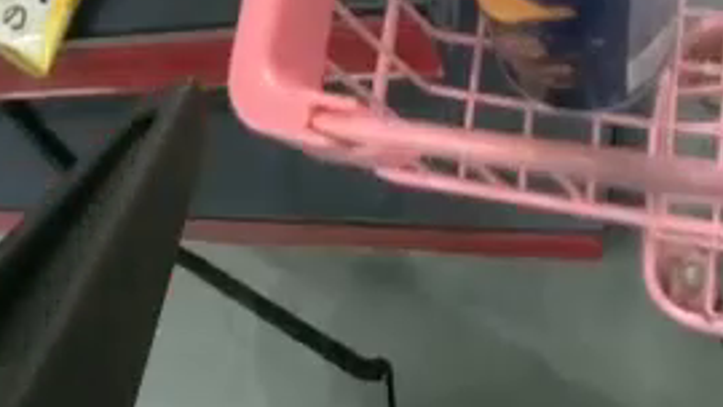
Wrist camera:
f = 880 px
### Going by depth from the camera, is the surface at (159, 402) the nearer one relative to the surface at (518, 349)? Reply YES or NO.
NO

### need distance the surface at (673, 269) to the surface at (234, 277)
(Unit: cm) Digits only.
60.7

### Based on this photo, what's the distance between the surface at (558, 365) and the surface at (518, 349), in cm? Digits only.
5.1

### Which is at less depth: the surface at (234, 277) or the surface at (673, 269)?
surface at (673, 269)

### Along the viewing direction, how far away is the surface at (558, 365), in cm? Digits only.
98.5

